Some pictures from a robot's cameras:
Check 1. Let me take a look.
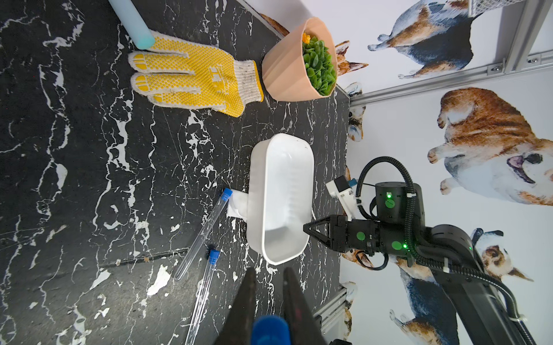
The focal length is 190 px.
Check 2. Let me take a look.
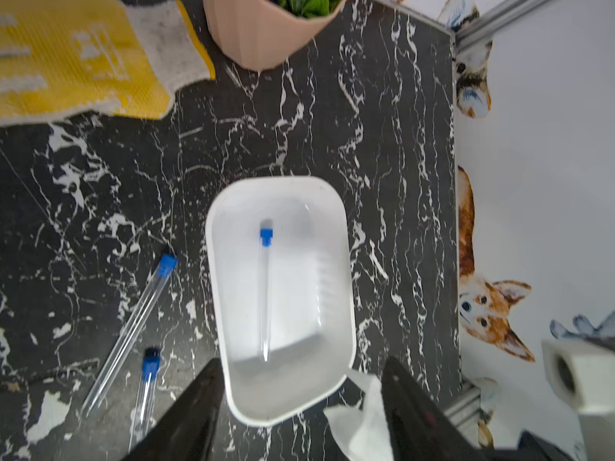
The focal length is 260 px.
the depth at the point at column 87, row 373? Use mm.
around 253 millimeters

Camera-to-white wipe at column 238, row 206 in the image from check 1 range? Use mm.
around 387 millimeters

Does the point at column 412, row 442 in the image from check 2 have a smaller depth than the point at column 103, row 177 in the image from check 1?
yes

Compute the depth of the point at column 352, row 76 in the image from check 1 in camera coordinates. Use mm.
around 685 millimeters

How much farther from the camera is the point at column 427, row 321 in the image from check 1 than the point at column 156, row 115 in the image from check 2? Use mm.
356 millimeters

